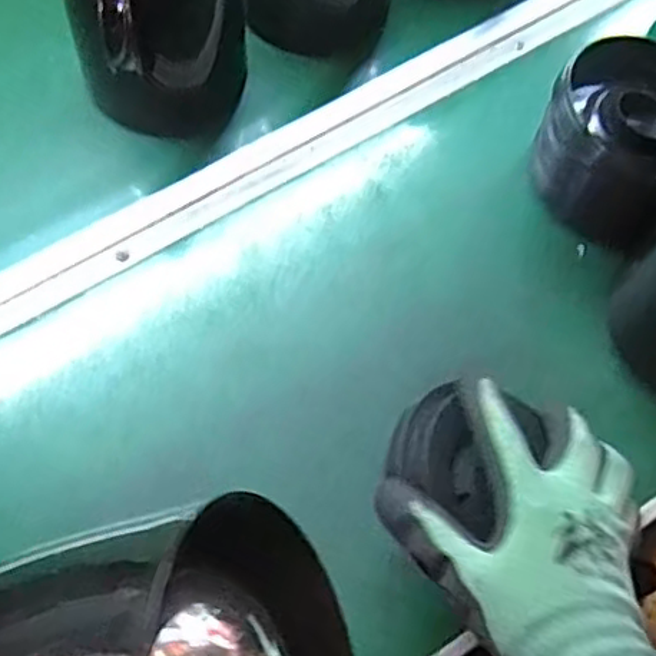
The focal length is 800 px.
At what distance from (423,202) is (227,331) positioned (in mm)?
181

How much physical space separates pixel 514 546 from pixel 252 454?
0.653 feet

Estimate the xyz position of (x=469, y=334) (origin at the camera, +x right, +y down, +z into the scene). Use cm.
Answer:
(9.8, 0.5, 57.9)

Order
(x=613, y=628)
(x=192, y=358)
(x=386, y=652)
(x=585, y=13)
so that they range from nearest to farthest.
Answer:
1. (x=613, y=628)
2. (x=386, y=652)
3. (x=192, y=358)
4. (x=585, y=13)

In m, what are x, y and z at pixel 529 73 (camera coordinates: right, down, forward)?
(0.159, -0.204, 0.658)

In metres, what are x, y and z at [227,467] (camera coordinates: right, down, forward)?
(-0.068, 0.092, 0.526)

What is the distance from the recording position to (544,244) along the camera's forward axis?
60.3 cm

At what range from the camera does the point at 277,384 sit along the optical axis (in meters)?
0.551

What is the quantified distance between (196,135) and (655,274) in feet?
1.147

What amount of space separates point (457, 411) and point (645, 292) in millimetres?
180

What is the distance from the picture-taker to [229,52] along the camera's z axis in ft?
2.007

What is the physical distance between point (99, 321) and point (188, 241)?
87 mm

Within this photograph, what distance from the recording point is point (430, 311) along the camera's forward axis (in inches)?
22.98

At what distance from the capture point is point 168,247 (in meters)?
0.576

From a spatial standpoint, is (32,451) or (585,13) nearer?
(32,451)

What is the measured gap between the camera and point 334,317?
57.4cm

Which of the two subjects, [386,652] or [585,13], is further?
[585,13]

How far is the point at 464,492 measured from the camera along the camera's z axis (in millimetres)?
440

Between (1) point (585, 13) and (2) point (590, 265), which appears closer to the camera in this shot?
(2) point (590, 265)

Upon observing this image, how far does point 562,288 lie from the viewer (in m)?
0.590

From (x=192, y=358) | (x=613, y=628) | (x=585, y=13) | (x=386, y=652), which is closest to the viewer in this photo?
(x=613, y=628)

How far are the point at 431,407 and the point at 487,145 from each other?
26.6 centimetres

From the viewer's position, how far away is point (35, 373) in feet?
1.746
